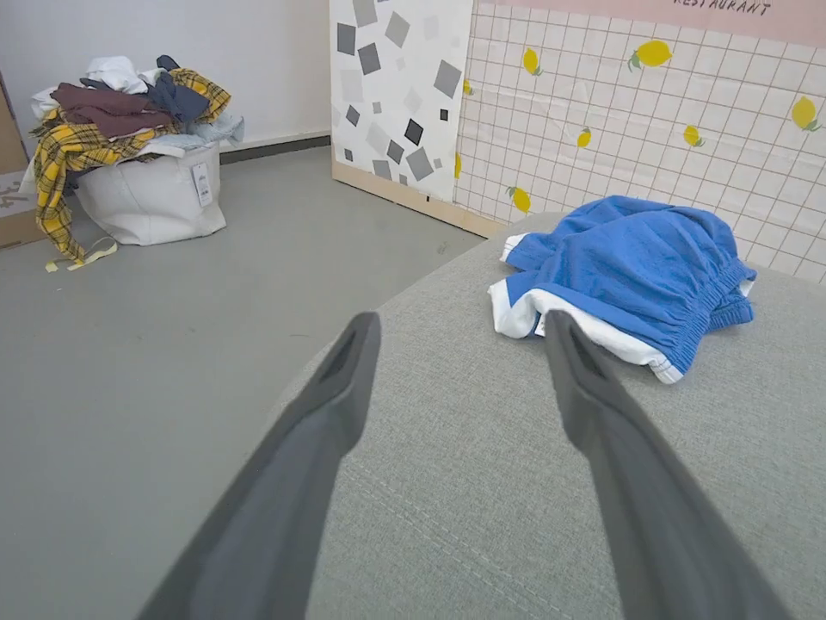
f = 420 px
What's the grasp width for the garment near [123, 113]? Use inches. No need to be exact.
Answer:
4 in wide.
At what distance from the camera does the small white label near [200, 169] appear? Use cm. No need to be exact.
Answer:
About 109 cm from the camera.
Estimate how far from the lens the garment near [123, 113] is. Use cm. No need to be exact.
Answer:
That's 94 cm.
